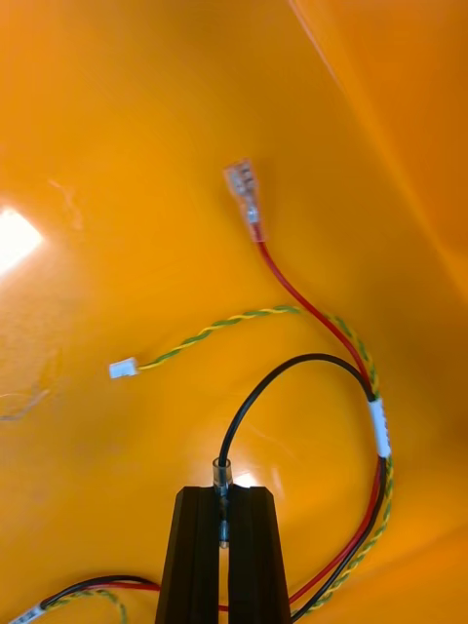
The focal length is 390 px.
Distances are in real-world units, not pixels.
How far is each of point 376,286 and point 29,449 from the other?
0.132 metres

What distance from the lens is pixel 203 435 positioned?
0.136 meters

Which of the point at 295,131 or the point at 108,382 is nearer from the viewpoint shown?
the point at 295,131

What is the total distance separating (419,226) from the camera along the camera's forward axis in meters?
0.115

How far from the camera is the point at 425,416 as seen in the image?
0.438 ft

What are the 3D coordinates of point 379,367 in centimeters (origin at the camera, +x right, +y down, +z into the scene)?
(5.1, 1.8, 12.8)

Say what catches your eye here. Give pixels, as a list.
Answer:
- black cable [278,370]

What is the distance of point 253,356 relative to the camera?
12.7cm

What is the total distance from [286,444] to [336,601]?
7.9cm

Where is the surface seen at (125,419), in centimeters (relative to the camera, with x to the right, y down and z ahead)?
(-3.5, 3.8, 13.4)

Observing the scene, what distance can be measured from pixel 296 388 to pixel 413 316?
44 millimetres

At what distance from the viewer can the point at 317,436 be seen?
0.447 ft

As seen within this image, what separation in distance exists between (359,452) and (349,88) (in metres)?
0.118

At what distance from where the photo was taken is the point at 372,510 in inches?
5.73

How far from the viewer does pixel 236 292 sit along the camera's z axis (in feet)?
0.397

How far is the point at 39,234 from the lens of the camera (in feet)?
0.380

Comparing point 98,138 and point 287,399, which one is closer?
point 98,138
